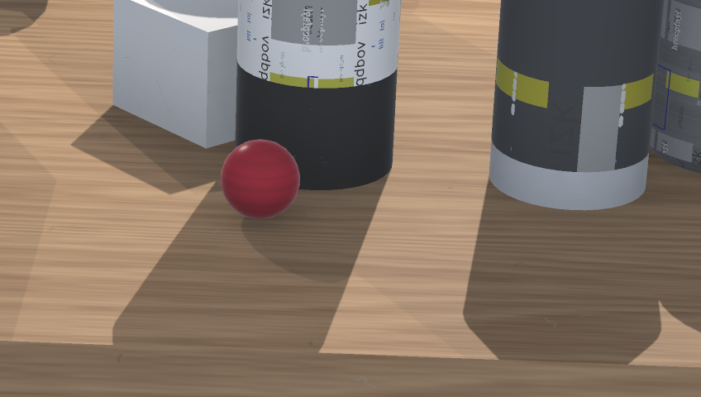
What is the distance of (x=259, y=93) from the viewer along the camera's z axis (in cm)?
83.7

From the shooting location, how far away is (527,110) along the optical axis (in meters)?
0.828

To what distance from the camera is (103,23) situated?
101.0 cm

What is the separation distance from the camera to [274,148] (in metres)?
0.806

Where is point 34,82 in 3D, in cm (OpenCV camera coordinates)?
(-12.9, -4.8, 93.7)

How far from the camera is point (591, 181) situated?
0.832 meters

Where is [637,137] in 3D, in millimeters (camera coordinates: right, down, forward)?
(105, -22, 835)

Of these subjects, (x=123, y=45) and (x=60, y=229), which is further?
(x=123, y=45)

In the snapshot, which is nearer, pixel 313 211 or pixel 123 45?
pixel 313 211

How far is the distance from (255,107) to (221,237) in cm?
6.3

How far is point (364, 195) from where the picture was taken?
0.840m

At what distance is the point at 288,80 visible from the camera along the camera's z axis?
2.716 feet

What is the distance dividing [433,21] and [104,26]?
14.8 cm

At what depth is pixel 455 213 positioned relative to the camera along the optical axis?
828 millimetres

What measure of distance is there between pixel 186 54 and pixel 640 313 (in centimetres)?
21.7

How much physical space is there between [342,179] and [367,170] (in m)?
0.011

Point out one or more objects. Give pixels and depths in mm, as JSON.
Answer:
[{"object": "ball", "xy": [259, 179], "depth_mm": 799}]

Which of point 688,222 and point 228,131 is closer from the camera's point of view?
point 688,222
